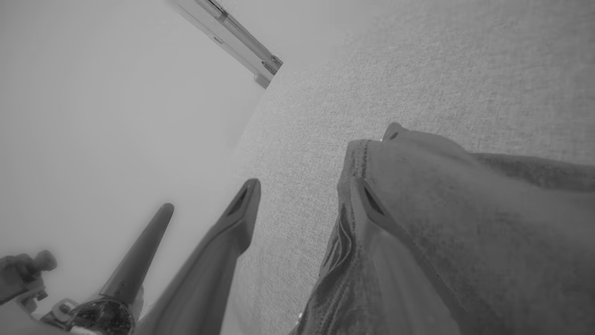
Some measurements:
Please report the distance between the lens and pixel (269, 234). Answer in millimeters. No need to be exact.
264 millimeters.
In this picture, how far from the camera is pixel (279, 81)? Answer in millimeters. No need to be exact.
489 millimeters.
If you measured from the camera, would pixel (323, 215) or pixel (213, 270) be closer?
Pixel (213, 270).
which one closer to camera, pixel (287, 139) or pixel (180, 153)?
Pixel (287, 139).
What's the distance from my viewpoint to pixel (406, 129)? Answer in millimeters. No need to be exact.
193 millimeters.
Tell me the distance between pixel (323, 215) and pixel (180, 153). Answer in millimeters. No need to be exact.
604 millimeters.
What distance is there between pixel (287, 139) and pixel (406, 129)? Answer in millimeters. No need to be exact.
174 millimeters.
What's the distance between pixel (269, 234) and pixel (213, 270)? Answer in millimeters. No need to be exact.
204 millimeters.
